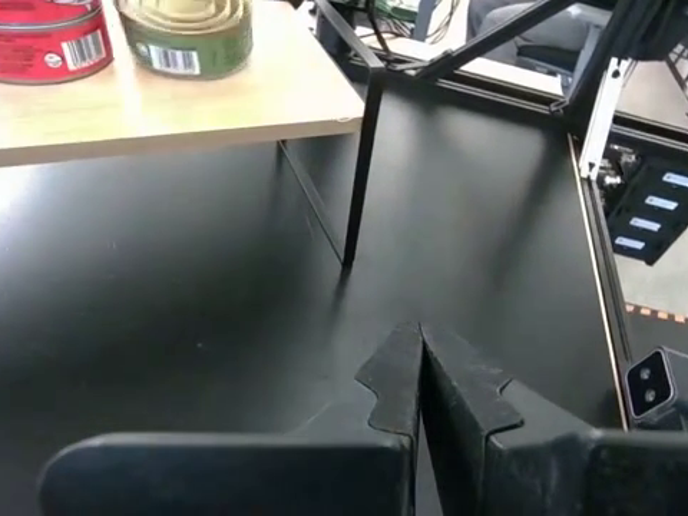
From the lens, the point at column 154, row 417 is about 307 mm away.
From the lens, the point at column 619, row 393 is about 353 mm away.
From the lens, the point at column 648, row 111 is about 2658 mm away.
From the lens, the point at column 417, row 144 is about 559 mm away.
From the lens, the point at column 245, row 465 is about 35 mm away.
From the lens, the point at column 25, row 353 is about 327 mm away.
